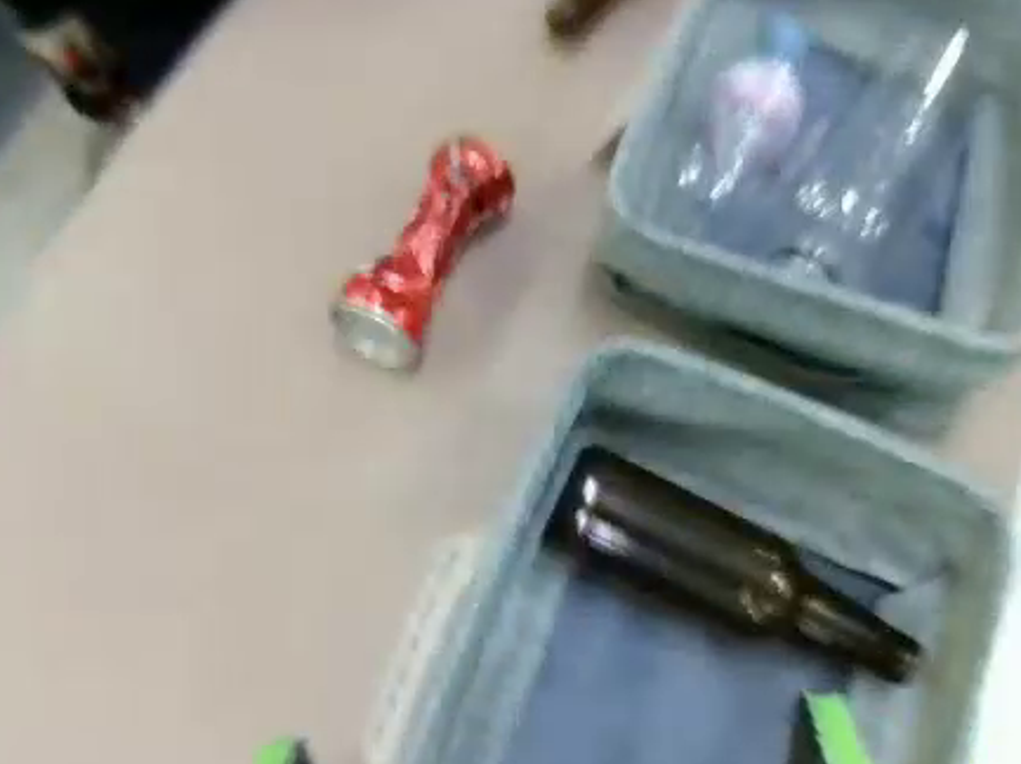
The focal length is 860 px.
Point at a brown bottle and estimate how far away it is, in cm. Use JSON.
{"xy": [628, 522], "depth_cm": 37.5}
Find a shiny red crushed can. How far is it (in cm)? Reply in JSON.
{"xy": [383, 312], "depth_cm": 40.2}
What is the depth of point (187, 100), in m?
0.495
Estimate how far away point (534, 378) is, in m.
0.448
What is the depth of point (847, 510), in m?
0.417
